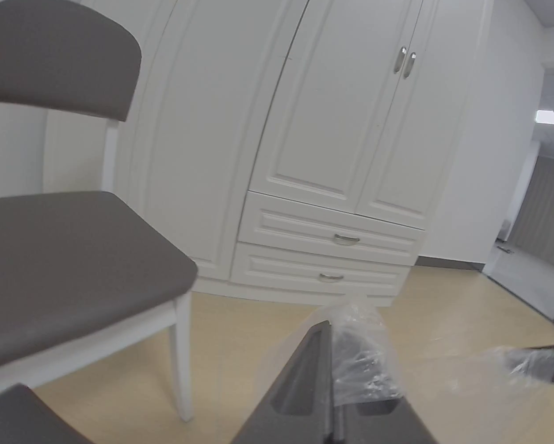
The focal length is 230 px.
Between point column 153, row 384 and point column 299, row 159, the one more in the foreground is point column 153, row 384.
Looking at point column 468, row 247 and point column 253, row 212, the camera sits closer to point column 253, row 212.
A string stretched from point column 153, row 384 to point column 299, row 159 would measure 77.8cm.
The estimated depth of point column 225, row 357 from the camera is 64.9cm.
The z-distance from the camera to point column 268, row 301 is 94.8cm.
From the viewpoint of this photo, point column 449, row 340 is 81.6cm away.
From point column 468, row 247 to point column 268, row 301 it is 192.8cm.
